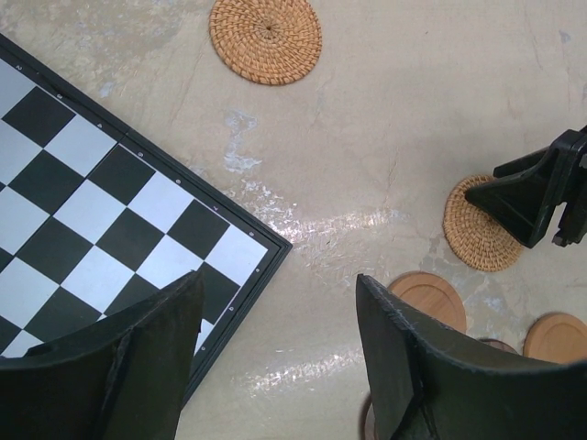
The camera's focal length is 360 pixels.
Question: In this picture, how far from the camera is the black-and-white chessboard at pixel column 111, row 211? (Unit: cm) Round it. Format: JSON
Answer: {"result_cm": 27}

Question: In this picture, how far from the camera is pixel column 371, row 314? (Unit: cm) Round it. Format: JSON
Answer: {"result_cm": 12}

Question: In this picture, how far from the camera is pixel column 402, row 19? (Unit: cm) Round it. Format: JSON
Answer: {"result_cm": 38}

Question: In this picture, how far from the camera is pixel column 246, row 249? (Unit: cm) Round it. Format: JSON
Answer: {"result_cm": 28}

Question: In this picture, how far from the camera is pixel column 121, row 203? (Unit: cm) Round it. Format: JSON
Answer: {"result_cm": 27}

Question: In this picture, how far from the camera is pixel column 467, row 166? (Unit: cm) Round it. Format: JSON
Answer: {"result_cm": 37}

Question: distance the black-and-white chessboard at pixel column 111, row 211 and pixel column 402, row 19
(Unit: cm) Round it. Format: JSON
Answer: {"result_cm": 35}

